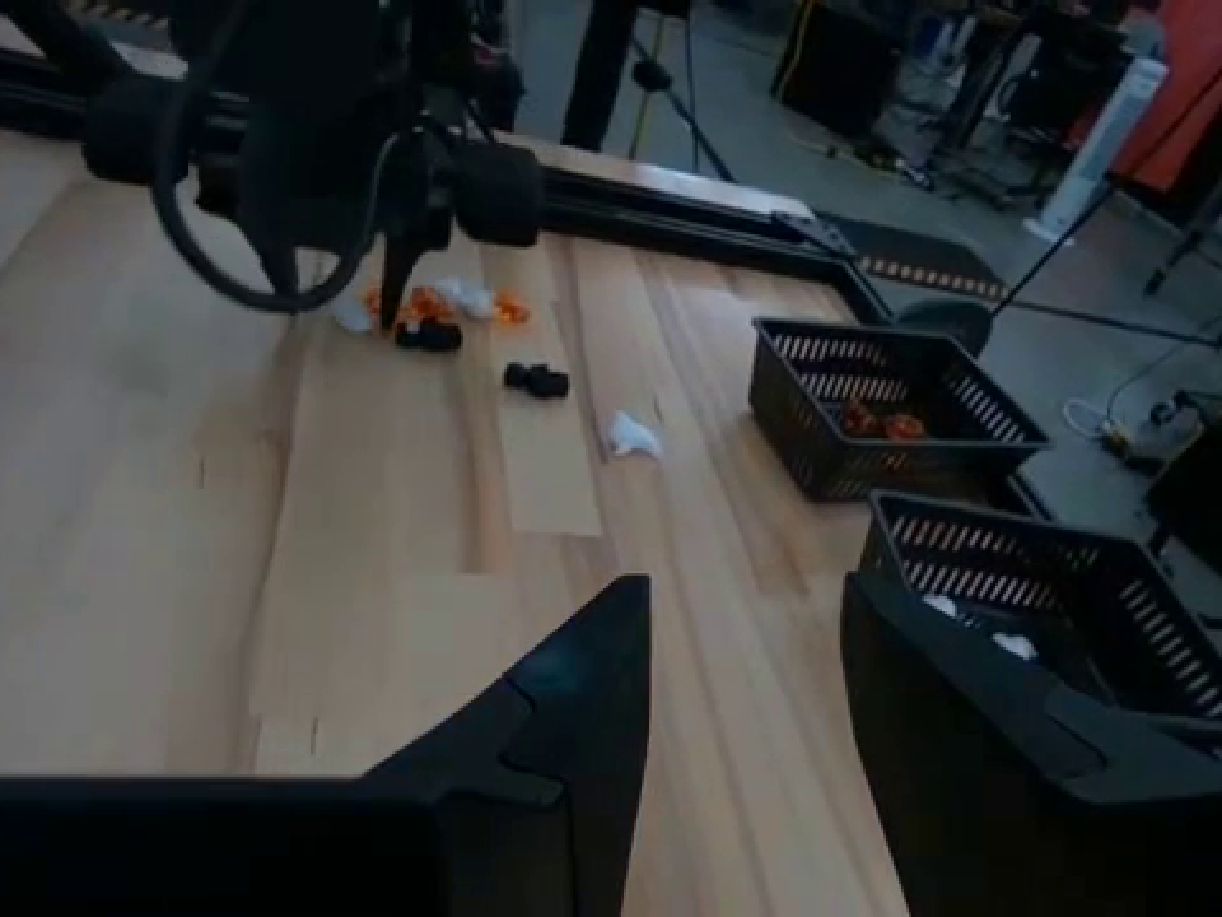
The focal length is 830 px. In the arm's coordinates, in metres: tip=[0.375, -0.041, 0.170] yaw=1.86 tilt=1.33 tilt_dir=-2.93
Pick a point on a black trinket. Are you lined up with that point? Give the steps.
Black trinket: at (535, 383)
Going straight down, the gripper lands: below the picture
Error right in the picture ≈ -0.035 m
Error up in the picture ≈ 0.300 m
Picture right, in the arm's axes = (cos(yaw), sin(yaw)) = (cos(1.86), sin(1.86)) = (-0.285, 0.958)
Picture up, in the arm's axes = (-sin(yaw), cos(yaw)) = (-0.958, -0.285)
Move = error right × picture right + error up × picture up = -0.035 × (-0.285, 0.958) + 0.300 × (-0.958, -0.285) = (-0.277, -0.119) m
Target = tip + move = (0.375, -0.041) + (-0.277, -0.119) = (0.098, -0.160) m
Distance to move = √((-0.277)² + (-0.119)²) = 0.301 m
Lined up (within 0.02 m)? 0.301 ≥ 0.02, so no
